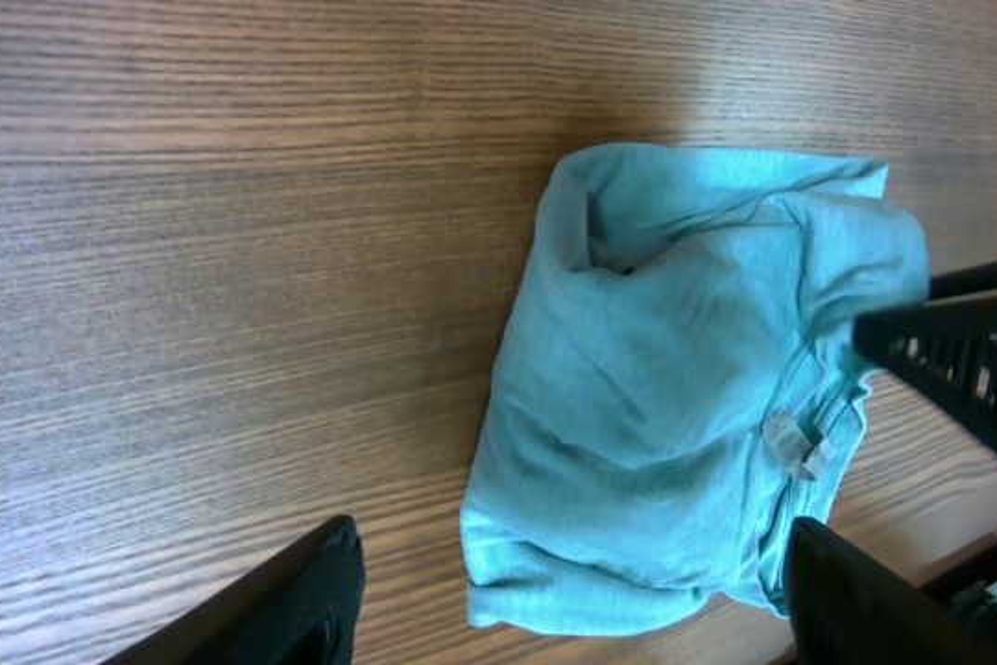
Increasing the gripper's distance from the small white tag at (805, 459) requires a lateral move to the left.
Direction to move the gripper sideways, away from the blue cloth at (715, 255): left.
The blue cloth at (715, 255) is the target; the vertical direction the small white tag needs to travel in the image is up.
